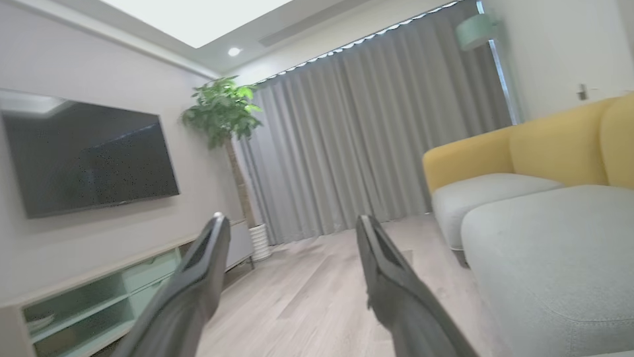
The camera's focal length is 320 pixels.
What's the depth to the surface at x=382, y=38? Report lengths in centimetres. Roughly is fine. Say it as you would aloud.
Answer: three hundred sixty-eight centimetres
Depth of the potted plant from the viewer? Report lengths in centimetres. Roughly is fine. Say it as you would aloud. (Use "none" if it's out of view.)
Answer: three hundred seventeen centimetres
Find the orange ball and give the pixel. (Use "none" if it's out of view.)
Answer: none
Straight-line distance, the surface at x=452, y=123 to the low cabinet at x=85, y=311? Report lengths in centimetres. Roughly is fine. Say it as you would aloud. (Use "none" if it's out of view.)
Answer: three hundred fifty-two centimetres
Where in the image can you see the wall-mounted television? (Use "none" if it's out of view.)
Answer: x=85, y=149
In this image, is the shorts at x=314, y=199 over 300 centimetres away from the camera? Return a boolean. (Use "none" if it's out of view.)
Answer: none
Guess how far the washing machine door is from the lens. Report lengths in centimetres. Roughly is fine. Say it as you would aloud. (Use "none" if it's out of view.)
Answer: none
